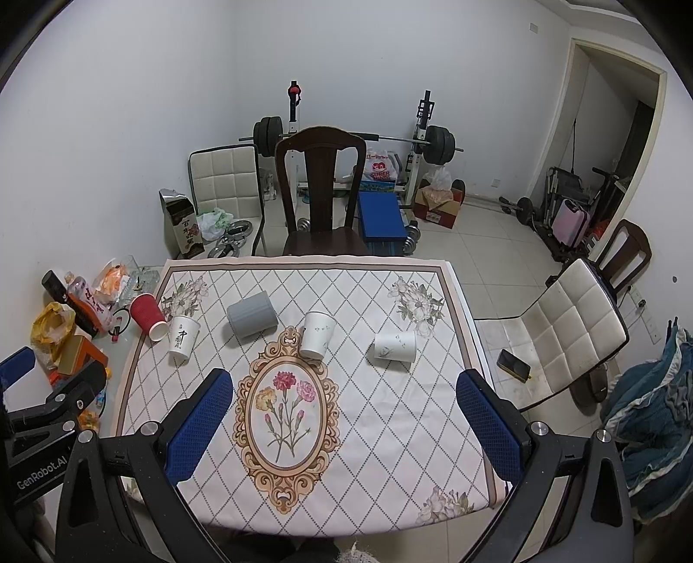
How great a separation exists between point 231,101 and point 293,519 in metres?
2.286

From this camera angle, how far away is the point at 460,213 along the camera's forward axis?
2.341 meters

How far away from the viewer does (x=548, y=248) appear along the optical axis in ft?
7.083

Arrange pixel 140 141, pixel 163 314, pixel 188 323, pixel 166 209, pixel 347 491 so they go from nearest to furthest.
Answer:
pixel 347 491 < pixel 188 323 < pixel 163 314 < pixel 140 141 < pixel 166 209

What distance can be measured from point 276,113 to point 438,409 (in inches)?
85.74

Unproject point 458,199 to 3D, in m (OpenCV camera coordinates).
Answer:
(0.945, -0.793, 1.989)

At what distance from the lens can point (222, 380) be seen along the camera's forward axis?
0.100m

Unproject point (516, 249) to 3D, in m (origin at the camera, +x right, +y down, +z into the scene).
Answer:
(1.581, -0.412, 2.064)

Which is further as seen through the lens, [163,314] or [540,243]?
[540,243]

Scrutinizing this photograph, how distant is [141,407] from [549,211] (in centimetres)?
338.0

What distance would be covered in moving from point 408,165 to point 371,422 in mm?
2119

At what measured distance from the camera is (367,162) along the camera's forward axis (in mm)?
1883

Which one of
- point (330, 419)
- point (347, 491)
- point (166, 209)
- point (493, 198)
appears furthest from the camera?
point (493, 198)

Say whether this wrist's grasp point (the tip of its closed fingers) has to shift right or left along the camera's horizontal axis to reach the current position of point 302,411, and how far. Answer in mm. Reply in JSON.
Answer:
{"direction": "left", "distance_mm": 86}

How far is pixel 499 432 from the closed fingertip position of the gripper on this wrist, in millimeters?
79

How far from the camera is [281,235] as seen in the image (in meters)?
1.924

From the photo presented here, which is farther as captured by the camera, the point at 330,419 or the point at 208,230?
the point at 208,230

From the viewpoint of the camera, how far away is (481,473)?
15.98 inches

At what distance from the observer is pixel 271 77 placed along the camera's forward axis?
1451mm

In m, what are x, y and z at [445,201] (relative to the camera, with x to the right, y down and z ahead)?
(0.807, -0.751, 1.952)

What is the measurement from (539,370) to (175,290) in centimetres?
134.6

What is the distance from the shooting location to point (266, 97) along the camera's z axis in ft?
5.183

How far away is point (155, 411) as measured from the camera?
0.445m

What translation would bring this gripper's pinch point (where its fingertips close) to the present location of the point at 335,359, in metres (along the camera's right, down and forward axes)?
(-0.021, 0.104, 0.442)

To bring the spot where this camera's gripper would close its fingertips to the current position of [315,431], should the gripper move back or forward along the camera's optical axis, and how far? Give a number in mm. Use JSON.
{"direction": "forward", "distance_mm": 338}

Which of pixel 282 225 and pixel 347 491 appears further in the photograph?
pixel 282 225

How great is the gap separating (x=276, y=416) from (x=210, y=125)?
1.673 metres
